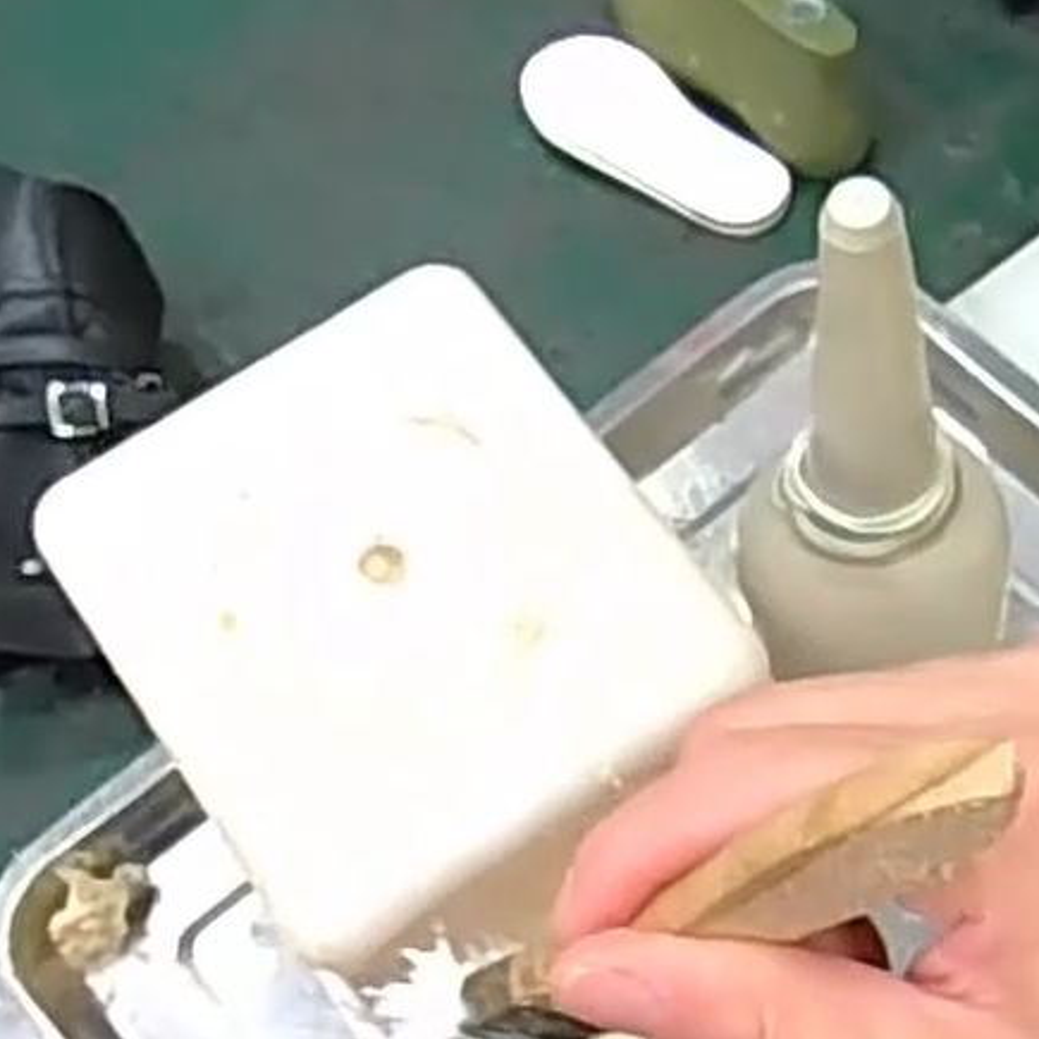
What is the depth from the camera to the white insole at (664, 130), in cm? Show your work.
Edge pixels: (532, 53), (774, 226)
Actual size parallel to the image plane ≈ 12.6 cm
Size in the image = √((774 − 532)² + (226 − 53)²) = 297 px
Focal length ≈ 1760 px
Depth = focal length × actual size ÷ size in the image = 1760 × 12.6 ÷ 297 = 74.7 cm
